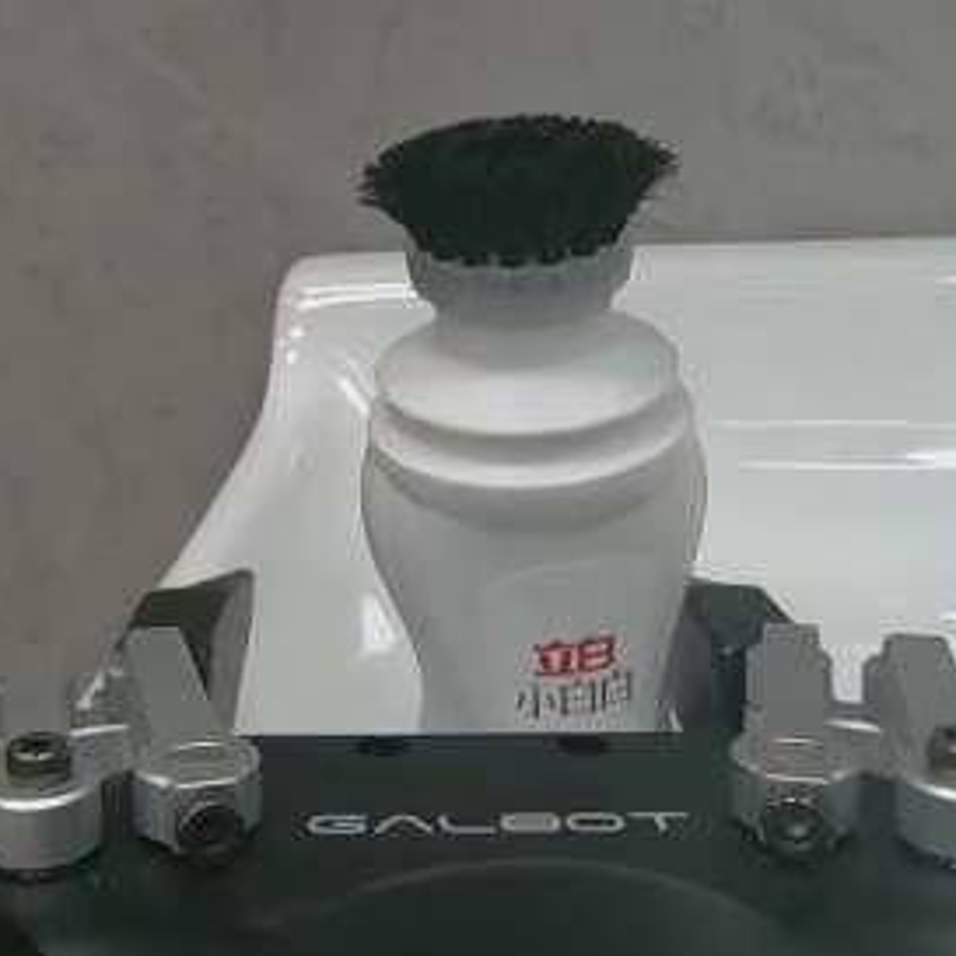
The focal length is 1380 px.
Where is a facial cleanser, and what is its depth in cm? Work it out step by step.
Location: (523, 495)
Endpoints: (369, 425), (695, 425)
Span in pixels = 695 - 369 = 326 px
Physical span ≈ 3.8 cm
Depth = focal length · physical span / span in pixels = 1380 · 3.8 / 326 = 16.1 cm
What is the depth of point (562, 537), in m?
0.152
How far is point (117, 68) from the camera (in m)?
0.389
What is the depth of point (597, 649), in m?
0.159
